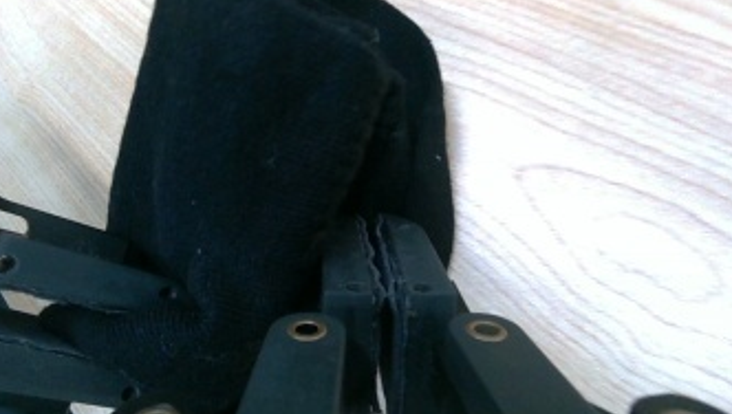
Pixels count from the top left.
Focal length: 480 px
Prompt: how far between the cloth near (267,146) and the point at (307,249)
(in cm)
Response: 2

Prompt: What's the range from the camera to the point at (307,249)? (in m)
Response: 0.08

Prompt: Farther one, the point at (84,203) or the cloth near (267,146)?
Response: point at (84,203)

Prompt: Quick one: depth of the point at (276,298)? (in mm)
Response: 75

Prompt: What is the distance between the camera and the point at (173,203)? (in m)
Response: 0.08

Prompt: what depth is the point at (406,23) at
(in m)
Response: 0.13

